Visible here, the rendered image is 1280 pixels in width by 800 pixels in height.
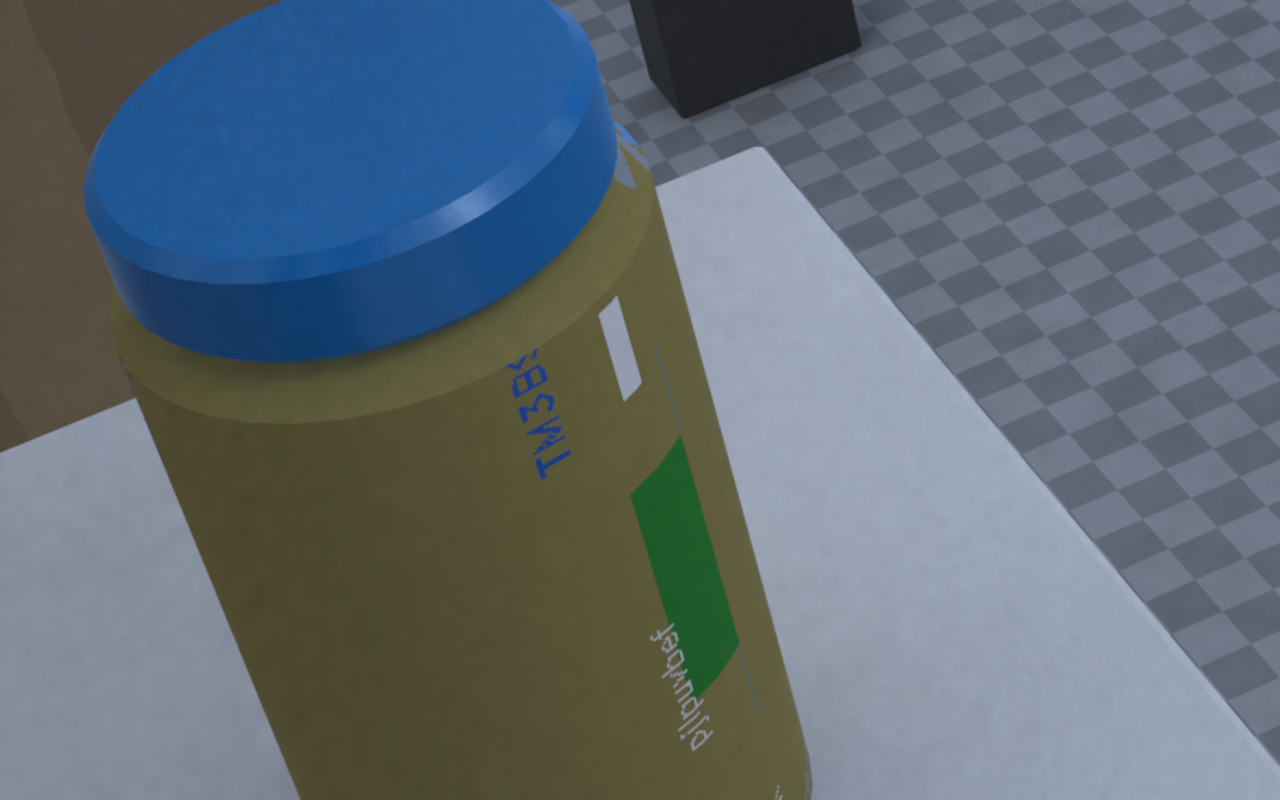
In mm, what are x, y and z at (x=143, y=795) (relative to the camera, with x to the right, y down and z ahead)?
(-75, 60, 484)

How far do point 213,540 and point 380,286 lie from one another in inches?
2.00

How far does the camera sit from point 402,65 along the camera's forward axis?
383 millimetres

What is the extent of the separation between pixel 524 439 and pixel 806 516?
0.135 meters

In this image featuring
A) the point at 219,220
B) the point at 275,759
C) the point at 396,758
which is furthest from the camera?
the point at 275,759

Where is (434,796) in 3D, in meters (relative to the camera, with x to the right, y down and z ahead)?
(-0.026, 0.050, 0.402)

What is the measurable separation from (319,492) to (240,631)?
4.0 centimetres

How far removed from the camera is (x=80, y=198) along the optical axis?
80.6 cm

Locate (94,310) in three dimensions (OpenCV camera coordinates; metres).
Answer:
(-0.140, -0.023, 0.824)

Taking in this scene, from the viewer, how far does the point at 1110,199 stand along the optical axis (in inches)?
83.91

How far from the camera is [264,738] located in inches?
19.19

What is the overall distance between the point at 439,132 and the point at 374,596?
0.056 meters

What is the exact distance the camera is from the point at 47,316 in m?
0.820

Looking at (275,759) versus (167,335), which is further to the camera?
(275,759)

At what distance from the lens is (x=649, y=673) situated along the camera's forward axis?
398mm

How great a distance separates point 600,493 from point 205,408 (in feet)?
0.157

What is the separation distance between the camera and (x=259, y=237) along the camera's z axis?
1.182 feet

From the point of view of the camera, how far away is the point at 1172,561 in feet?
6.039

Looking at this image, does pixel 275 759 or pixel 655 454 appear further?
pixel 275 759

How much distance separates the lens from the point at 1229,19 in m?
2.269

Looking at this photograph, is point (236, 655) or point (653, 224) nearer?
point (653, 224)

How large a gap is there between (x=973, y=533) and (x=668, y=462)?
109 mm

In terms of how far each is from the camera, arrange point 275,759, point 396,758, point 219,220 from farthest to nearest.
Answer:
point 275,759
point 396,758
point 219,220
